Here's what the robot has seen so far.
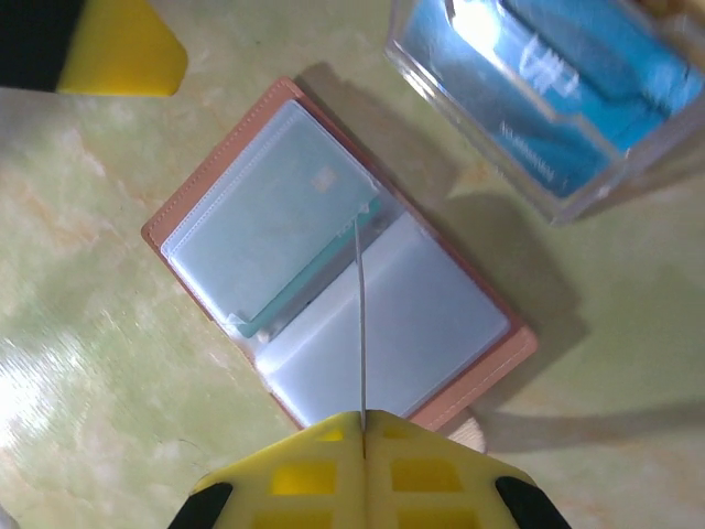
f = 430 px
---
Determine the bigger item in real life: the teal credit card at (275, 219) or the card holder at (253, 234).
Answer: the card holder
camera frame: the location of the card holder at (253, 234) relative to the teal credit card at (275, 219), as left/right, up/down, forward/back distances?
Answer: left 1.0 centimetres, down 0.6 centimetres and forward 0.3 centimetres
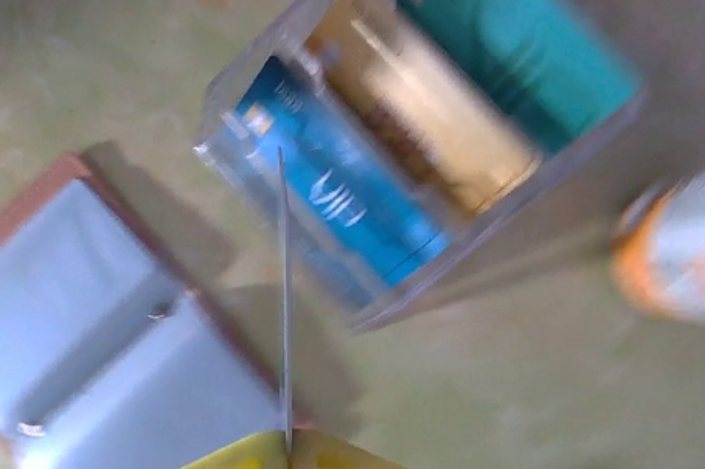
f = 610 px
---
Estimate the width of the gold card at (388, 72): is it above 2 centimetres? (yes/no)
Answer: yes
